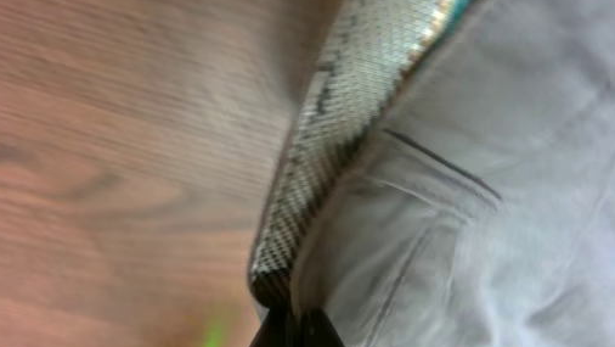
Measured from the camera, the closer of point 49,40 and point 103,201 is point 49,40.
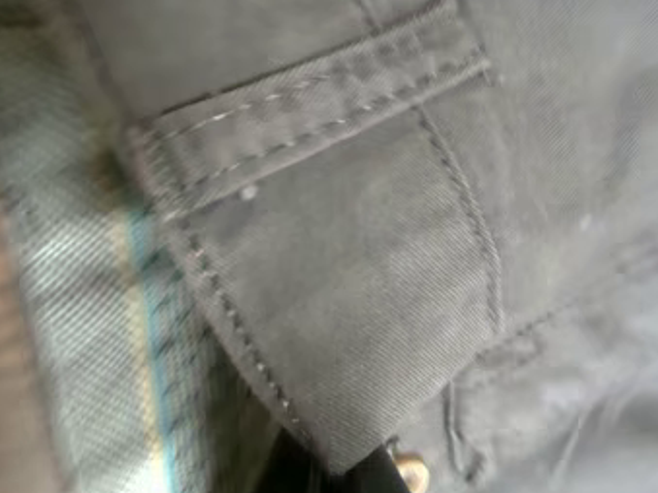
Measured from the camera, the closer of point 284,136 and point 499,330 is point 284,136.
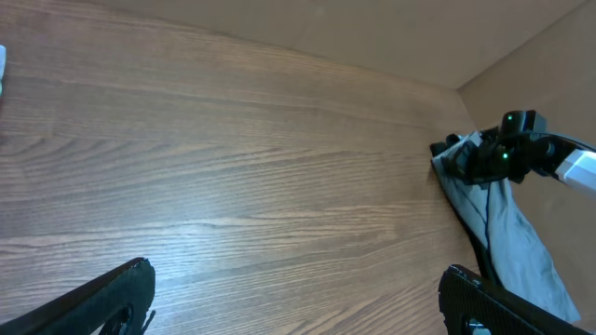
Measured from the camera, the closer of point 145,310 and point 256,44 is point 145,310.
